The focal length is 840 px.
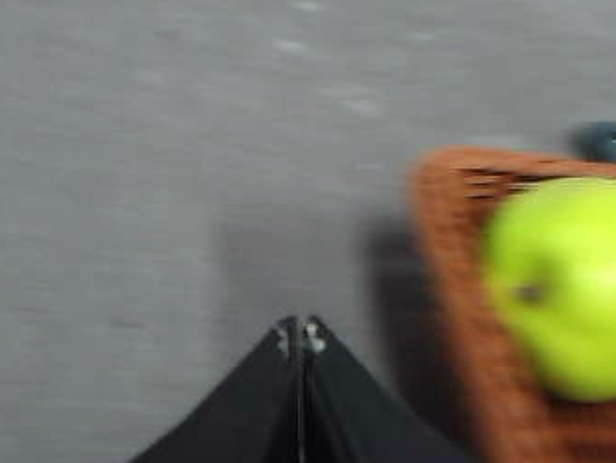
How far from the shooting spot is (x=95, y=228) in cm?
33.8

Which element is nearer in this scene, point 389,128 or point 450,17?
point 389,128

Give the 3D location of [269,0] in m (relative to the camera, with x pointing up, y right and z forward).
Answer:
(0.160, -0.027, 0.574)

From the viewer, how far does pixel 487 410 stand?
21.7 centimetres

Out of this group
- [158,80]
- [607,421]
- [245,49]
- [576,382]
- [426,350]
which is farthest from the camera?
[245,49]

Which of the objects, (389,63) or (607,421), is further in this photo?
(389,63)

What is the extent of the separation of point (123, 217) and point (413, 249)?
12.7cm

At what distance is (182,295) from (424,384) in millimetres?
95

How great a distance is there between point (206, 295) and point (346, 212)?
0.300ft

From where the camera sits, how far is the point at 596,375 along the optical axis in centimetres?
25.9

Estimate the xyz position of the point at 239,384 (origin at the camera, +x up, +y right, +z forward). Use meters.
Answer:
(-0.019, -0.009, 0.108)

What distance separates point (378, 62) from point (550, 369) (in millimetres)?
307

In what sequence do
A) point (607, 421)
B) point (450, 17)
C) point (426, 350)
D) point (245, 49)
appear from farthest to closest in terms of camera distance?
point (450, 17), point (245, 49), point (426, 350), point (607, 421)

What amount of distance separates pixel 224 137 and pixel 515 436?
0.246 metres

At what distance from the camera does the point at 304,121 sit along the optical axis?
44.6 cm

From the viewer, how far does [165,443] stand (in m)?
0.093

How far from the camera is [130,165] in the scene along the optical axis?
1.240ft

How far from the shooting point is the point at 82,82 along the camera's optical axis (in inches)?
16.88

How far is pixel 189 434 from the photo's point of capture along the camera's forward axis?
9.5 cm

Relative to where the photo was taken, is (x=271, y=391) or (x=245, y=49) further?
(x=245, y=49)

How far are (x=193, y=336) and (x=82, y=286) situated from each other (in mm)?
46

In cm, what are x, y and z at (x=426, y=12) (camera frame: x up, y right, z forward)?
(16.4, 8.9, 61.9)

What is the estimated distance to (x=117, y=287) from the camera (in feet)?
1.028
